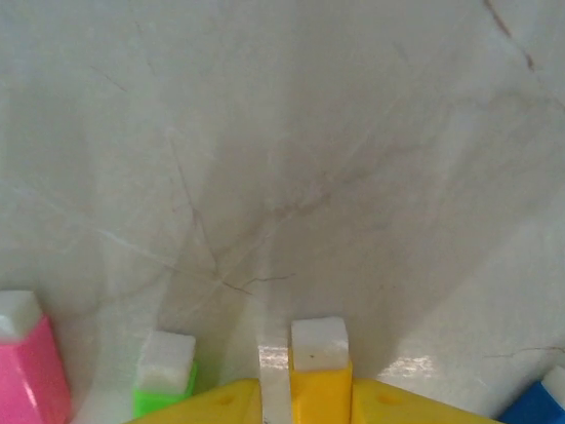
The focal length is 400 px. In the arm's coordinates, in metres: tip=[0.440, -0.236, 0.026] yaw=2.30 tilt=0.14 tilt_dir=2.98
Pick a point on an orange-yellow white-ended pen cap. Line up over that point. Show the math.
Orange-yellow white-ended pen cap: at (319, 396)
Spot straight below the gripper: (305, 400)
Gap right in the image ≈ 0.002 m
Gap up in the image ≈ 0.007 m
Image right, in the arm's axes = (cos(yaw), sin(yaw)) = (cos(2.30), sin(2.30)) = (-0.666, 0.746)
Image up, in the arm's axes = (-sin(yaw), cos(yaw)) = (-0.746, -0.666)
Move = gap right × image right + gap up × image up = 0.002 × (-0.666, 0.746) + 0.007 × (-0.746, -0.666) = (-0.007, -0.003) m
New position = tip + move = (0.440, -0.236) + (-0.007, -0.003) = (0.433, -0.239) m
Length of the move = √((-0.007)² + (-0.003)²) = 0.008 m
Lined up to begin with (within 0.02 m)? 0.008 < 0.02, so yes
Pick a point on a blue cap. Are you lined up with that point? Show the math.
Blue cap: at (549, 412)
Spot straight below the gripper: (305, 400)
Gap right in the image ≈ 0.057 m
Gap up in the image ≈ -0.004 m
Image right, in the arm's axes = (cos(yaw), sin(yaw)) = (cos(2.30), sin(2.30)) = (-0.666, 0.746)
Image up, in the arm's axes = (-sin(yaw), cos(yaw)) = (-0.746, -0.666)
Move = gap right × image right + gap up × image up = 0.057 × (-0.666, 0.746) + (-0.004) × (-0.746, -0.666) = (-0.035, 0.045) m
New position = tip + move = (0.440, -0.236) + (-0.035, 0.045) = (0.405, -0.191) m
Length of the move = √((-0.035)² + 0.045²) = 0.057 m
Lined up (within 0.02 m)? 0.057 ≥ 0.02, so no
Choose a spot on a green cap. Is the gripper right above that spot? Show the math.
Green cap: at (167, 373)
Spot straight below the gripper: (305, 400)
Gap right in the image ≈ -0.028 m
Gap up in the image ≈ 0.015 m
Image right, in the arm's axes = (cos(yaw), sin(yaw)) = (cos(2.30), sin(2.30)) = (-0.666, 0.746)
Image up, in the arm's axes = (-sin(yaw), cos(yaw)) = (-0.746, -0.666)
Move = gap right × image right + gap up × image up = -0.028 × (-0.666, 0.746) + 0.015 × (-0.746, -0.666) = (0.007, -0.031) m
New position = tip + move = (0.440, -0.236) + (0.007, -0.031) = (0.447, -0.267) m
Length of the move = √(0.007² + (-0.031)²) = 0.032 m
Lined up (within 0.02 m)? 0.032 ≥ 0.02, so no
